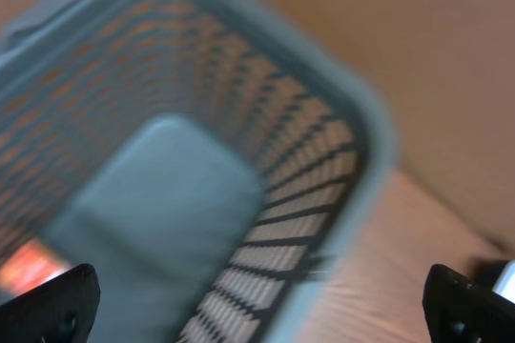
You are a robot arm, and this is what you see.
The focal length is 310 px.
Image-space vertical direction needed to move the grey plastic basket at x=96, y=66 onto the orange-red packet: up or down? Answer: down
Is the grey plastic basket at x=96, y=66 right or left of the gripper's fingertips from this viewpoint? Answer: left
Should the gripper move to the right or to the left in order to pull away from the orange-red packet? Answer: right
